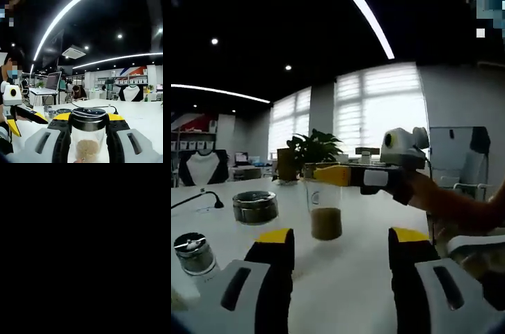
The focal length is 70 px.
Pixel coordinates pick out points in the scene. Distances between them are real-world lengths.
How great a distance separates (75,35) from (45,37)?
1192mm

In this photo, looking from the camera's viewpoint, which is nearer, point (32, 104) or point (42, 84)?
point (32, 104)

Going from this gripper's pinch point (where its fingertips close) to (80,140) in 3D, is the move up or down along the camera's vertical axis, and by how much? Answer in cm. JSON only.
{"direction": "down", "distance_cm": 3.4}

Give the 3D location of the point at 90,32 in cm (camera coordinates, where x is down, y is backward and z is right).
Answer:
(-184.5, -220.5, 27.3)

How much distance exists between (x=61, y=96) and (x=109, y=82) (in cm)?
272.4

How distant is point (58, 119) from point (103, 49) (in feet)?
12.47

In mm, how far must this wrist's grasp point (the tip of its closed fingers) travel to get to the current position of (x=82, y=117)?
43

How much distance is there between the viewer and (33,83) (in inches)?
149.65

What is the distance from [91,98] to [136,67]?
384.9cm

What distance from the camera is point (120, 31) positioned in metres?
1.82

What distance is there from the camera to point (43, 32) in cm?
208.5

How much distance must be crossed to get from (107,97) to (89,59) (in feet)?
8.88

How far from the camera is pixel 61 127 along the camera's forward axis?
0.209ft

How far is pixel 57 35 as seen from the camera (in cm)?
73.6

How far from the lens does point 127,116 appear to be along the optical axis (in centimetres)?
36.5

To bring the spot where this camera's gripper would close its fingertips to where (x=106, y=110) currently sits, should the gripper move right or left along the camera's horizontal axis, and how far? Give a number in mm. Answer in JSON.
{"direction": "right", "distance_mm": 183}

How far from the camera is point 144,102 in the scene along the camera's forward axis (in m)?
0.62

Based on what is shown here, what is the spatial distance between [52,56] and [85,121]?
848mm

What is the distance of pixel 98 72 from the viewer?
5.52 m

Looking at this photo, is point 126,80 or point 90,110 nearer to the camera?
point 90,110

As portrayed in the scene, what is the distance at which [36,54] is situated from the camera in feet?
10.43

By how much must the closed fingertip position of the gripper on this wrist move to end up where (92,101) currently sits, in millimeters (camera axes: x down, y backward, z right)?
(229, -865, 125)

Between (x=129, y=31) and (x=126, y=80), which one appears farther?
(x=126, y=80)

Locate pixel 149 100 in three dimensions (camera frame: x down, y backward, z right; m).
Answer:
(0.683, -1.579, 2.317)

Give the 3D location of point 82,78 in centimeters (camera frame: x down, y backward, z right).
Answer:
(-23.8, -592.3, 9.6)

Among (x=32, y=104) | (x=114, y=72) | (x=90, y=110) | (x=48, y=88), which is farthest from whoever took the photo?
(x=114, y=72)

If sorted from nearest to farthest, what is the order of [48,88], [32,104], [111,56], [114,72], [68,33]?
[48,88] < [32,104] < [68,33] < [111,56] < [114,72]
